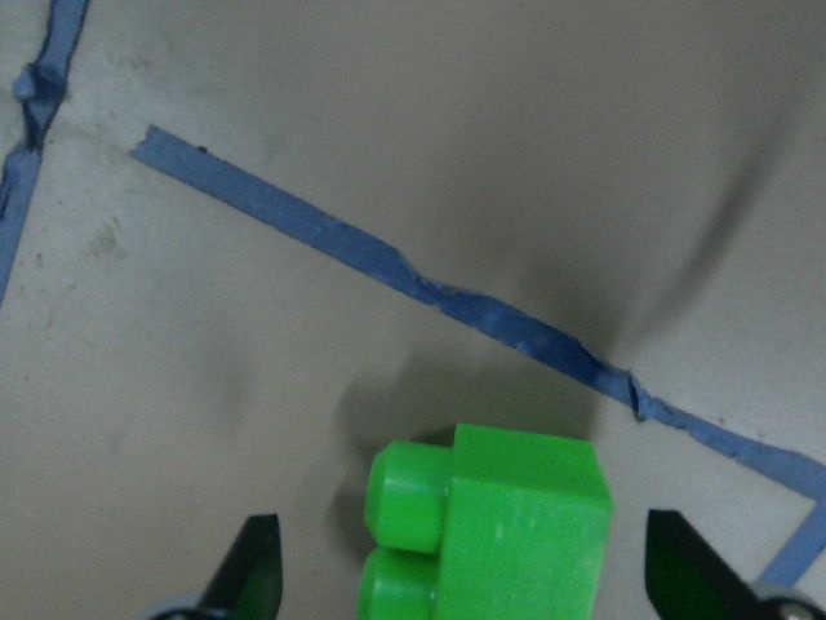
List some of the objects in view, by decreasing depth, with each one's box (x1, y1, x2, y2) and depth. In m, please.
- blue tape strip: [133, 127, 826, 581]; 0.158 m
- blue tape strip: [0, 0, 89, 304]; 0.156 m
- green toy block: [359, 425, 613, 620]; 0.136 m

